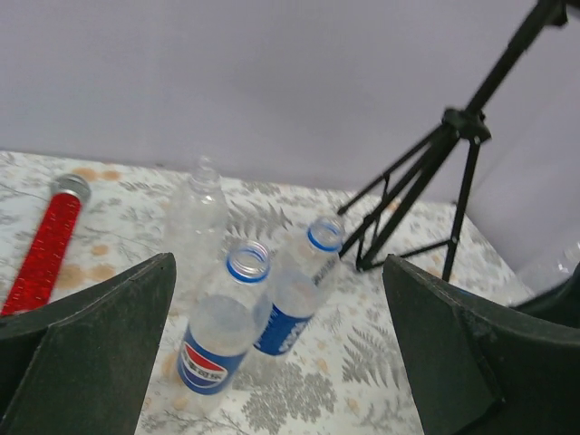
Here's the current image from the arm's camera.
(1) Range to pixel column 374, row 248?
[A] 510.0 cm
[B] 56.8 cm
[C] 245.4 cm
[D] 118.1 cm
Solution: B
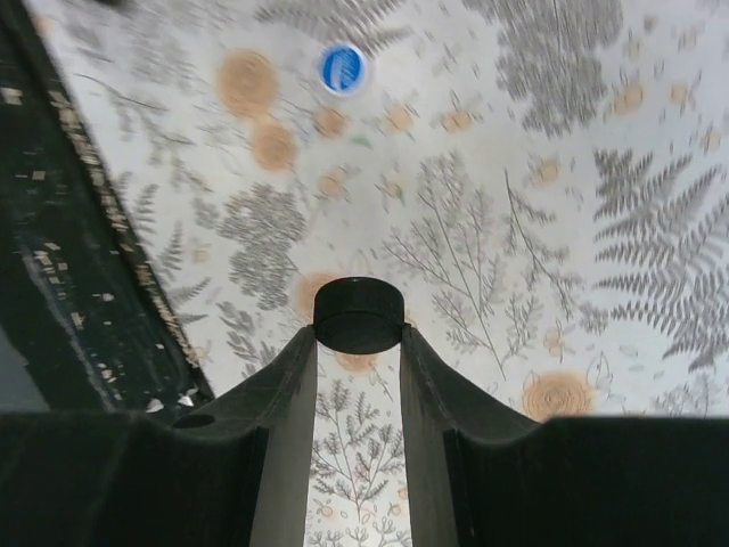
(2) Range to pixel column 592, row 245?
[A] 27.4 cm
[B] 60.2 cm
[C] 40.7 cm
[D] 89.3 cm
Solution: A
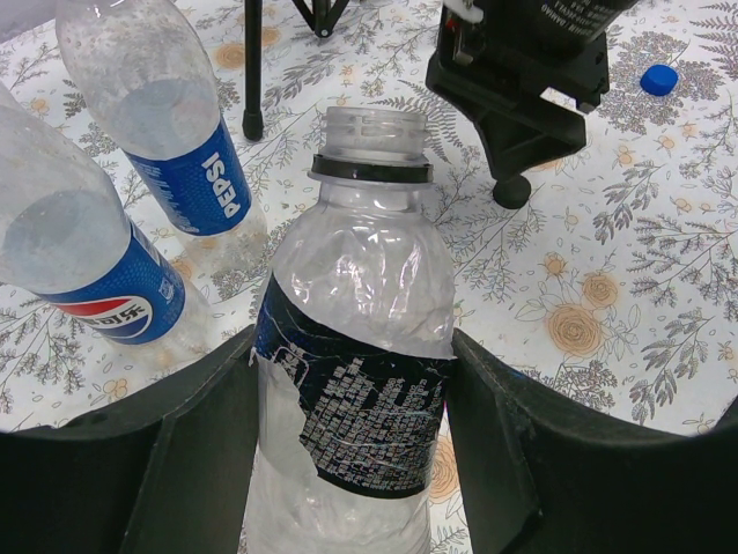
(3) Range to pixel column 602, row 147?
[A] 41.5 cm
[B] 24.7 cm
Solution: A
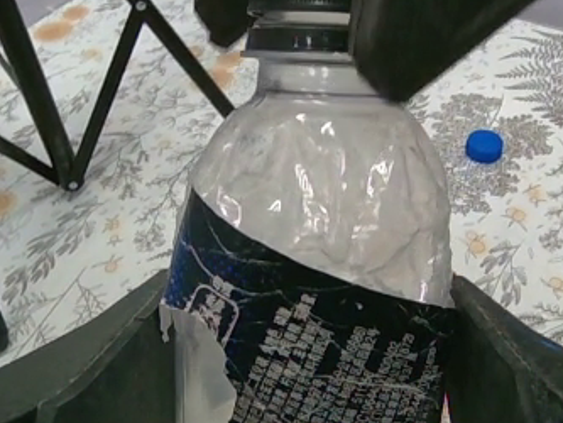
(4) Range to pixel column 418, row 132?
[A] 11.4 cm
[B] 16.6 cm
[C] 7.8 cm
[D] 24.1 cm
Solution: A
